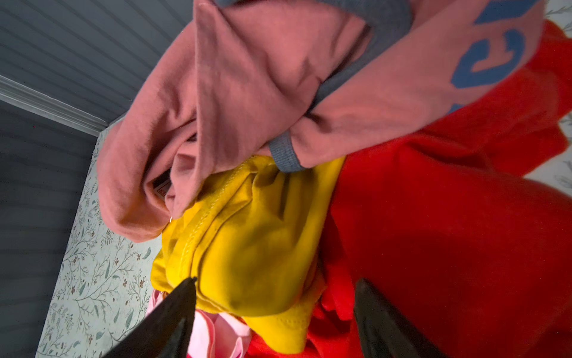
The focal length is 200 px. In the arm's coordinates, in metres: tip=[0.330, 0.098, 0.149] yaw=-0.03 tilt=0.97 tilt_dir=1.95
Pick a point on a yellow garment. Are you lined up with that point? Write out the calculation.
Yellow garment: pixel (243, 241)
Going straight down, the gripper lands at: (287, 286)
Offset right in the image ≈ -0.019 m
Offset up in the image ≈ 0.020 m
Image right, in the arm's axes = (cos(yaw), sin(yaw)) = (cos(-0.03), sin(-0.03)) = (1.000, -0.030)
Image up, in the arm's axes = (-sin(yaw), cos(yaw)) = (0.030, 1.000)
Move = offset right * image right + offset up * image up = -0.019 * (1.000, -0.030) + 0.020 * (0.030, 1.000) = (-0.018, 0.021) m
New position = tip + move = (0.330, 0.098) + (-0.018, 0.021) = (0.312, 0.119) m
Distance to move = sqrt((-0.018)^2 + 0.021^2) = 0.028 m
Lined up (within 0.02 m)? 0.028 >= 0.02, so no
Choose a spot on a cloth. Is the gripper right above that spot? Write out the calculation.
Cloth: pixel (221, 336)
Going straight down, the gripper lands at: (287, 286)
Offset right in the image ≈ -0.084 m
Offset up in the image ≈ -0.042 m
Image right, in the arm's axes = (cos(yaw), sin(yaw)) = (cos(-0.03), sin(-0.03)) = (1.000, -0.030)
Image up, in the arm's axes = (-sin(yaw), cos(yaw)) = (0.030, 1.000)
Move = offset right * image right + offset up * image up = -0.084 * (1.000, -0.030) + (-0.042) * (0.030, 1.000) = (-0.085, -0.039) m
New position = tip + move = (0.330, 0.098) + (-0.085, -0.039) = (0.245, 0.059) m
Distance to move = sqrt((-0.085)^2 + (-0.039)^2) = 0.094 m
Lined up (within 0.02 m)? 0.094 >= 0.02, so no
